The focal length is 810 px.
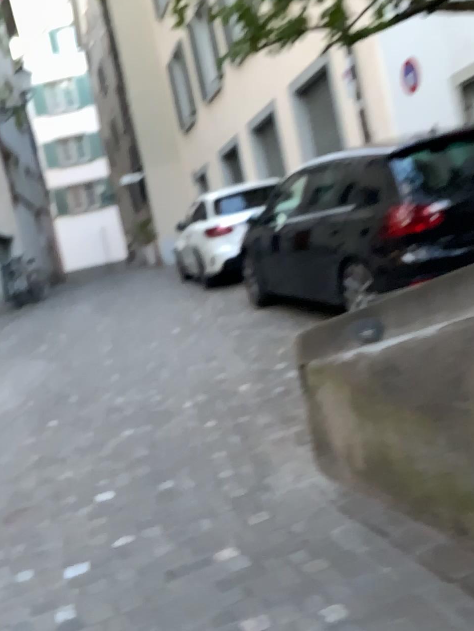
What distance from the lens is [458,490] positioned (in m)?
2.73

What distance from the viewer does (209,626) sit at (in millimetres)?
2519

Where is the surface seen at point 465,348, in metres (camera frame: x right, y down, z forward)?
(0.73, 0.10, 2.61)

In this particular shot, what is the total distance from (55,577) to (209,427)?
1.51 meters

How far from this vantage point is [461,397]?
8.72ft

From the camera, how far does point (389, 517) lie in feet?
9.72

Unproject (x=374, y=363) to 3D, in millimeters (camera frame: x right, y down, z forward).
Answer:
(518, 180, 3074)

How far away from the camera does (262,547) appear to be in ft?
9.64

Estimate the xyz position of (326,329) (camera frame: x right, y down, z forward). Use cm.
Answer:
(37, 6, 335)

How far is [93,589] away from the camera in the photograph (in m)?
2.89

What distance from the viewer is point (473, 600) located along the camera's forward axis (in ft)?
7.90

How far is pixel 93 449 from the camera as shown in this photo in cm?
445

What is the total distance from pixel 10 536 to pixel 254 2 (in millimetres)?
2545

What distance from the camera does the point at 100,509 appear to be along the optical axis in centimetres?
359
